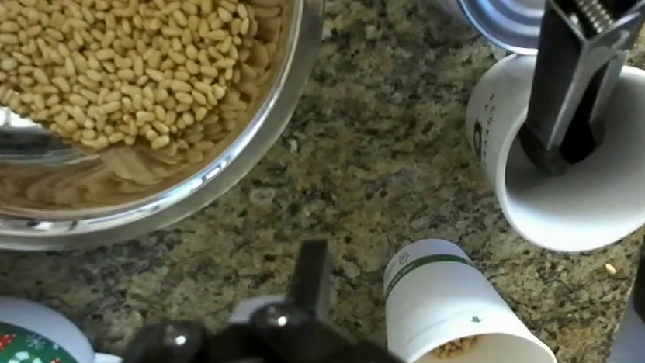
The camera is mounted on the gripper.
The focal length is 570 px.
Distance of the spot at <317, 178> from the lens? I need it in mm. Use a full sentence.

The camera sees the spot at <317, 178> at a depth of 347 mm.

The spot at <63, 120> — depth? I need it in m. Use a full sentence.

The spot at <63, 120> has a depth from the camera of 0.295 m.

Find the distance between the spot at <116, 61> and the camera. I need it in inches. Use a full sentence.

Looking through the camera, the spot at <116, 61> is about 11.2 in away.

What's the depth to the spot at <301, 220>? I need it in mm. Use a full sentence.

Relative to the camera, the spot at <301, 220> sits at a depth of 358 mm.

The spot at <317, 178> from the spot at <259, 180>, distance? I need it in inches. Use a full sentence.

Measured in 3D, the distance from the spot at <317, 178> to the spot at <259, 180> is 1.4 in.

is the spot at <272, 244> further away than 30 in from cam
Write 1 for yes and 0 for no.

0

